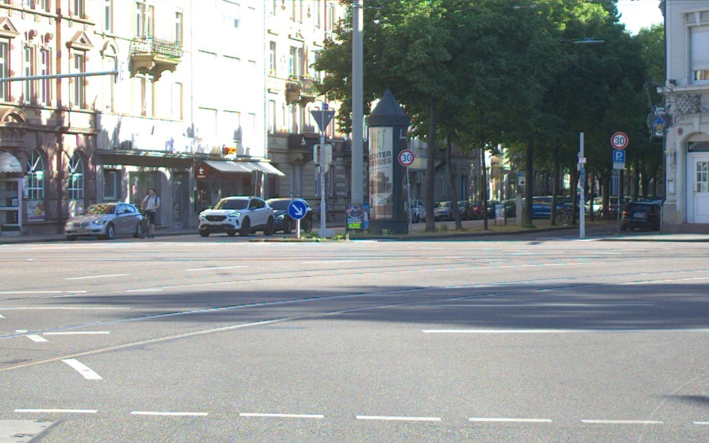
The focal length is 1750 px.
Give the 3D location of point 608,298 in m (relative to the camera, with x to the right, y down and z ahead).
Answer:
(3.13, 0.94, 21.52)

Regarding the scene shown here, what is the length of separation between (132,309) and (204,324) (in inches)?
90.2

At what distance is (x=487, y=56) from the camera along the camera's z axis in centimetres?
6902

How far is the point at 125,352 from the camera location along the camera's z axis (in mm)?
14855

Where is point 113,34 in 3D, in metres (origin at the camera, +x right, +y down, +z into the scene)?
(-10.55, -8.17, 76.85)

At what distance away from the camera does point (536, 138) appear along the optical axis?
258 ft

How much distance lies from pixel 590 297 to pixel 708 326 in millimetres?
3964

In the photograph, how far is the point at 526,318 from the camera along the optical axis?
61.8 ft

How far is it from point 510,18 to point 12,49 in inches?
767

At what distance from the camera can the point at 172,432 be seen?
10.2 m

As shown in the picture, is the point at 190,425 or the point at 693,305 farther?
the point at 693,305

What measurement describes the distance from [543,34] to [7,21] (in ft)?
68.8

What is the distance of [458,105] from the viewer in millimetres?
73705

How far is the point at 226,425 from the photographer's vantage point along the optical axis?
10519 mm

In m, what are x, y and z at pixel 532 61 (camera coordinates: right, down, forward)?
(7.00, -6.25, 69.02)

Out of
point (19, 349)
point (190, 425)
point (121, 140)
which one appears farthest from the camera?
point (121, 140)

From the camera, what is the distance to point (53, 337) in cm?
1601

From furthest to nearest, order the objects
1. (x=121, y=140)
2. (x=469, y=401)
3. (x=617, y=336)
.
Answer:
(x=121, y=140) > (x=617, y=336) > (x=469, y=401)

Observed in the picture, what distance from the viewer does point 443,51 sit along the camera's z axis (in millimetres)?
68080

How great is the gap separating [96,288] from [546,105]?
5274 cm

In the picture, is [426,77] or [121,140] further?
[121,140]

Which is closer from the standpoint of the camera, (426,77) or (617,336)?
(617,336)

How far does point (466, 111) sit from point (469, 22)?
6259mm
